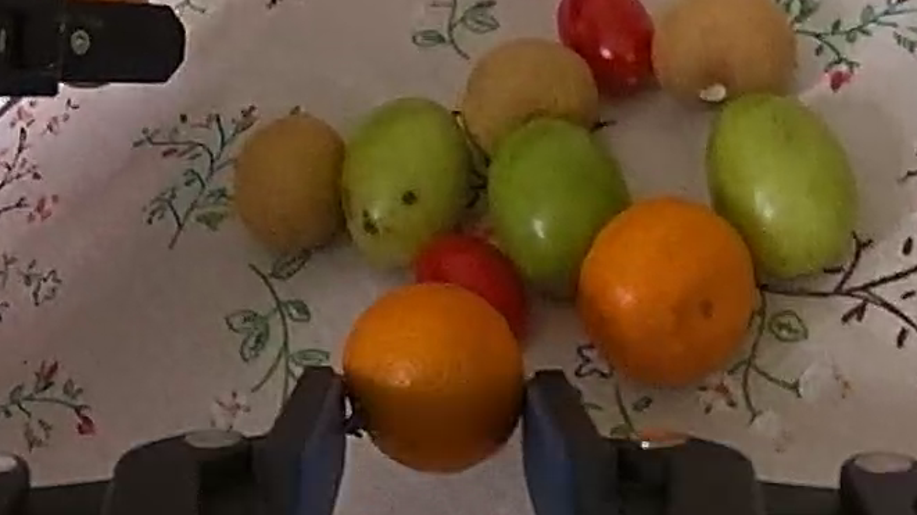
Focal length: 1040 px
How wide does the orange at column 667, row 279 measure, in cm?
3.1 centimetres
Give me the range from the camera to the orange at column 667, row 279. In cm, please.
17.0 centimetres
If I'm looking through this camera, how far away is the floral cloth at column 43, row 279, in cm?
25.5 centimetres
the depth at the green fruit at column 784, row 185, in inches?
7.0 inches
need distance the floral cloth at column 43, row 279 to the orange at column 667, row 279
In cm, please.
16.4 centimetres
